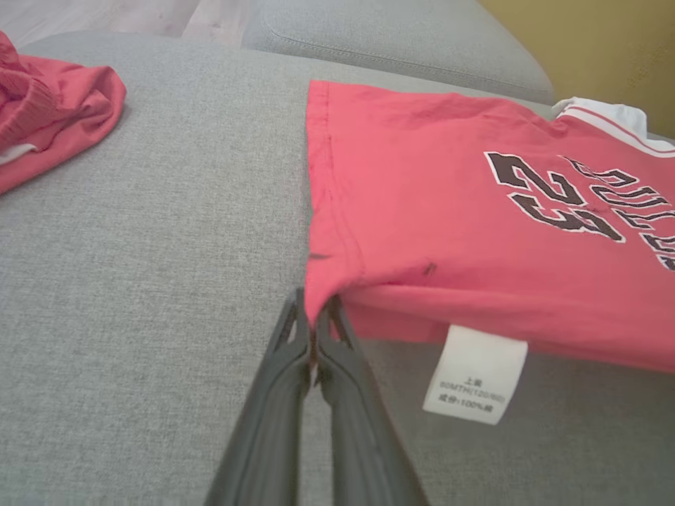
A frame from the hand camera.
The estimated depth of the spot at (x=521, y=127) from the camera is 330 mm.
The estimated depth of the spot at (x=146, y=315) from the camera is 159 mm.
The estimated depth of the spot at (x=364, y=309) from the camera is 118 mm.
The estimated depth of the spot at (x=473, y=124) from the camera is 315 mm.
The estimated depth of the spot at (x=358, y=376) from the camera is 71 mm.
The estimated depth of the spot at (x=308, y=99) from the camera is 297 mm.
